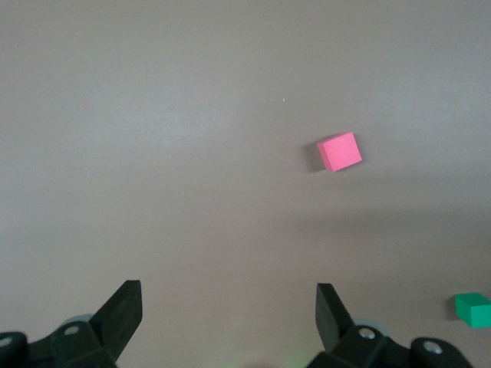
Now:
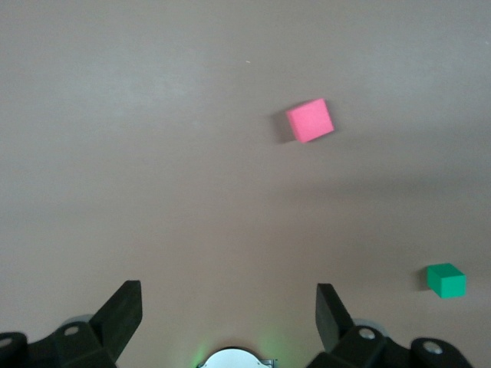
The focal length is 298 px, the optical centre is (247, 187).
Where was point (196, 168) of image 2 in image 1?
[233, 193]
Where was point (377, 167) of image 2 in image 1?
[402, 196]
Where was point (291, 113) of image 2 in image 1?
[322, 144]
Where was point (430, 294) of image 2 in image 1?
[460, 324]
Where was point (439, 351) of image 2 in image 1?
on the gripper
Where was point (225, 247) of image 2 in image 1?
[257, 269]
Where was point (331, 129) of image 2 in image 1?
[360, 159]
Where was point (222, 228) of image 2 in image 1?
[254, 250]
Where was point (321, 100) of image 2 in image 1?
[351, 133]
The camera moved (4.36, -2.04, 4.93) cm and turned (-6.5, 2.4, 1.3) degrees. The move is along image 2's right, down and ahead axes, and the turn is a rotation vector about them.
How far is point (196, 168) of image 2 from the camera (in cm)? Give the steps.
Same point in image 1: (233, 193)
Lens distortion: small
Without the rotation = (233, 193) rotated by (6.5, -2.4, -1.3) degrees = (220, 160)
Disparity in x = 220 - 196 = 24 px
Pixels from centre = 220 - 247 = -27 px
Depth = (focal length * move right - pixels from centre * move ahead) / disparity = (298 * 4.36 - (-27) * 4.93) / 24 = (1299.28 - (-133.11)) / 24 = 1432.39 / 24 = 59.7 cm
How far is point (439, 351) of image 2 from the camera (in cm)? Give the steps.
Same point in image 1: it moves with the camera, so can't triangulate
Estimated depth ≈ 9.3 cm
